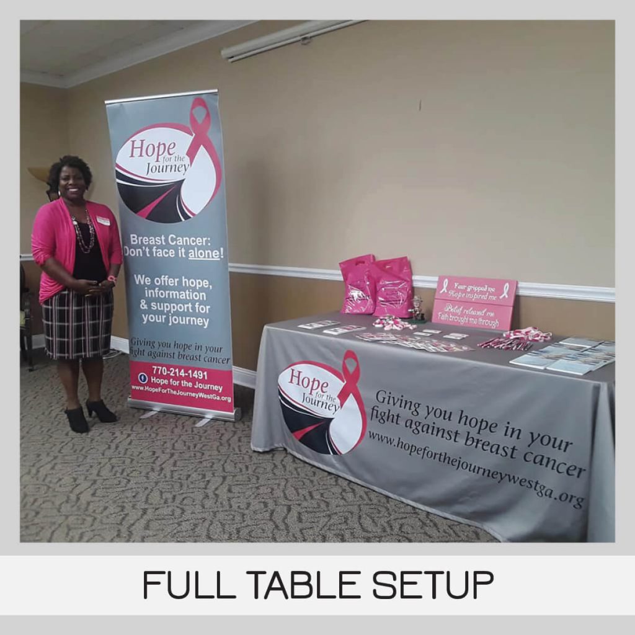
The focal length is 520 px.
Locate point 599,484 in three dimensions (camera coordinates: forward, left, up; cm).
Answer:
(161, -88, -52)

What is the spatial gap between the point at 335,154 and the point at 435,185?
693 mm

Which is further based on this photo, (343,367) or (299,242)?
(299,242)

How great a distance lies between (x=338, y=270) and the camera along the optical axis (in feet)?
10.2

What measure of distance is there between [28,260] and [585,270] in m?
4.80

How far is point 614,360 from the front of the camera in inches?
72.0

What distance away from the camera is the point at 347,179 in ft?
9.83

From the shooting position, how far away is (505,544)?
183 centimetres

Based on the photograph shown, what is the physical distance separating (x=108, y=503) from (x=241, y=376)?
1718mm

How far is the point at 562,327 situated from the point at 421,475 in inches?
37.1

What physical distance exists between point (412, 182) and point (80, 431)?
2.31m

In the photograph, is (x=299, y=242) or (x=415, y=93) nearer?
(x=415, y=93)

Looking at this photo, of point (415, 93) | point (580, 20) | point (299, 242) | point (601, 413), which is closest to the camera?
point (601, 413)

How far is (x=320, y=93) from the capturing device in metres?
3.05

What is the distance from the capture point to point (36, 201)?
500 cm

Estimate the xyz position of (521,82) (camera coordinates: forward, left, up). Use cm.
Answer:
(233, -92, 106)

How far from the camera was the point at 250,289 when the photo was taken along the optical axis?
3.71 m

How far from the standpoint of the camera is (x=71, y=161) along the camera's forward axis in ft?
9.26

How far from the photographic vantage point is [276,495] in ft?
7.28

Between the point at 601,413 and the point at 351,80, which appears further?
the point at 351,80

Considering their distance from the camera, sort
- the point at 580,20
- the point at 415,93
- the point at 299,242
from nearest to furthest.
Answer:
the point at 580,20 → the point at 415,93 → the point at 299,242

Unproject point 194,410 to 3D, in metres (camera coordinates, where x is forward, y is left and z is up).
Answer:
(3.14, 0.75, -0.57)

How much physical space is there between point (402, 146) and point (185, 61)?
6.59 feet
